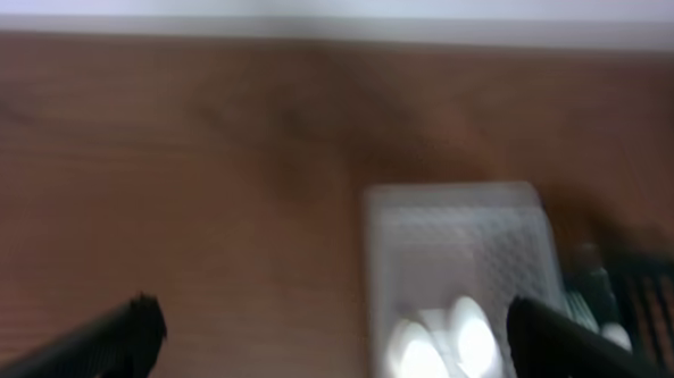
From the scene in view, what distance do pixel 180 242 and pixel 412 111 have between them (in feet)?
0.887

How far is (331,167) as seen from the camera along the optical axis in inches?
14.73

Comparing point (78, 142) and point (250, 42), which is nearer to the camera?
point (78, 142)

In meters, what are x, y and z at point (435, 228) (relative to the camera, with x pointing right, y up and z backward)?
(0.094, -0.038, -0.353)

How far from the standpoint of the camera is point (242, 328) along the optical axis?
31.9 cm

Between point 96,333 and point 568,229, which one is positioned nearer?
point 96,333

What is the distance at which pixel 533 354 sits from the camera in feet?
0.277

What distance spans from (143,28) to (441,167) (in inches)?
13.96

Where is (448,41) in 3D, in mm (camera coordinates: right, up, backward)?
(126, 167, -417)

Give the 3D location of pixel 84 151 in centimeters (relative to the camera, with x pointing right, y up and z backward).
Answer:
(-24.9, 3.7, -35.7)

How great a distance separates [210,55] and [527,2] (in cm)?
33.2

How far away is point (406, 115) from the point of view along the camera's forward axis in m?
0.400

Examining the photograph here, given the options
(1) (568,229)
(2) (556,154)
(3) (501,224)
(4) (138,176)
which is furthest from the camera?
(2) (556,154)

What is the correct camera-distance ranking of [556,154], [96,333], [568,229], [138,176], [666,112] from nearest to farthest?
1. [96,333]
2. [138,176]
3. [568,229]
4. [556,154]
5. [666,112]

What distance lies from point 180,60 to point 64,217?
19.6cm

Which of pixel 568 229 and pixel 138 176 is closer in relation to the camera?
pixel 138 176

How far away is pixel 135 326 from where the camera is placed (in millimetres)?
83

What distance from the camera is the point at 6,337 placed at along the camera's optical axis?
0.301 m

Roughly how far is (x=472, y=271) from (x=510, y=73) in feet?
0.785

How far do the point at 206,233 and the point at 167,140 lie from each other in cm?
10.6

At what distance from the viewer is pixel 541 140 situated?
40.6cm

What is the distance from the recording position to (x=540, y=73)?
0.434 m

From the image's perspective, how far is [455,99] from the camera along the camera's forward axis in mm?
412
